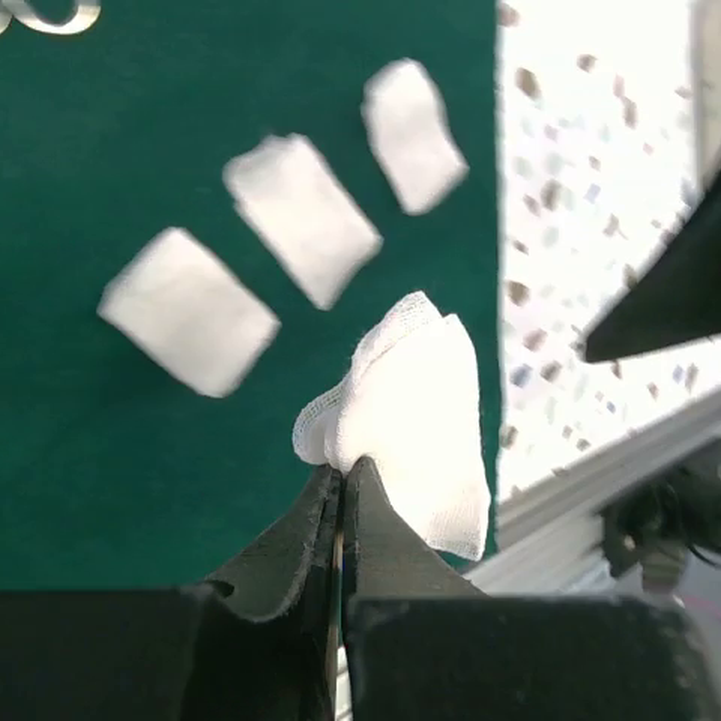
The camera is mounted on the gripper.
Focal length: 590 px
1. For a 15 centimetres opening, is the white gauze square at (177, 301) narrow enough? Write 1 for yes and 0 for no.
1
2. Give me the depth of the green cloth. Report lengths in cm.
23.1 centimetres
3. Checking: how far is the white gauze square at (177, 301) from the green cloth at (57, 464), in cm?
8.0 centimetres
